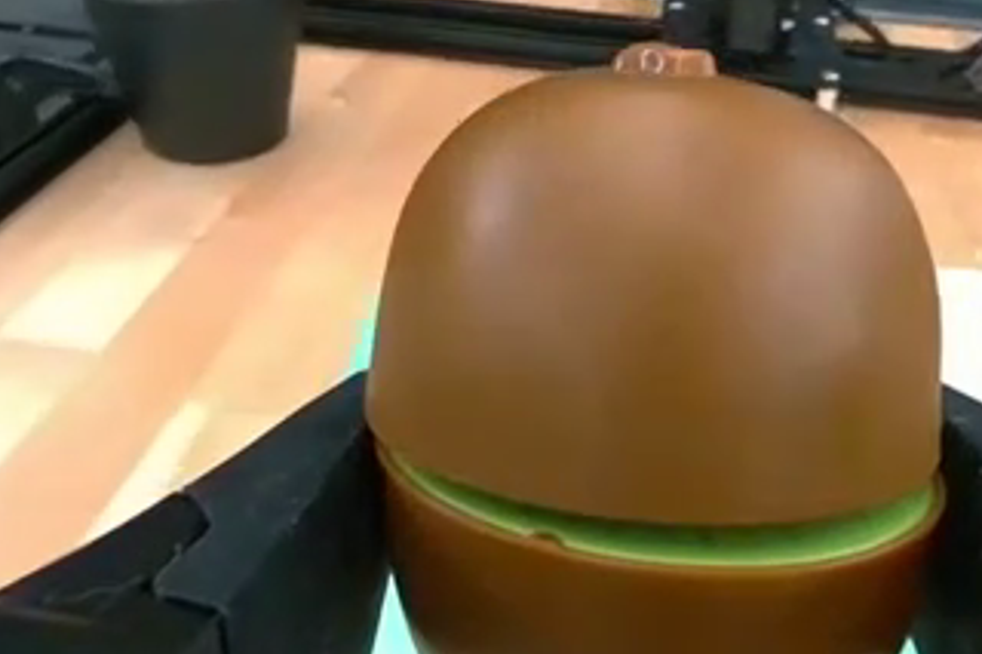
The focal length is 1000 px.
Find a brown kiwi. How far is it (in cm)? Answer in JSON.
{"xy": [664, 403], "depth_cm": 6.9}
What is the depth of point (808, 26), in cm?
68.7
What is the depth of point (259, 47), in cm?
52.1
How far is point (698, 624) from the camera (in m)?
0.07
